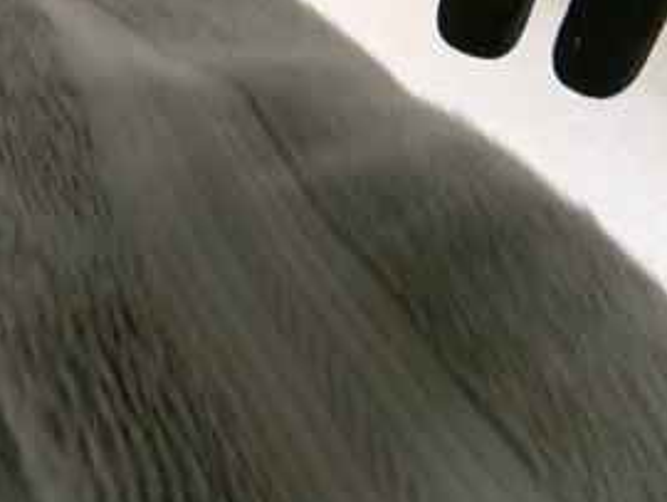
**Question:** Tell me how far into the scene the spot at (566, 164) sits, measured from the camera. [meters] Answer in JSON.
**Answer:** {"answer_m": 0.420}

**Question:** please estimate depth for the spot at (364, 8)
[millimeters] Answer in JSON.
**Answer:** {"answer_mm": 444}

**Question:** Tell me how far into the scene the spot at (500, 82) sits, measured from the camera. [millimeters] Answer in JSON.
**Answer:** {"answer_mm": 456}

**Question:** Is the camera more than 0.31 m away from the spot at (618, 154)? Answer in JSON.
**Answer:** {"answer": true}

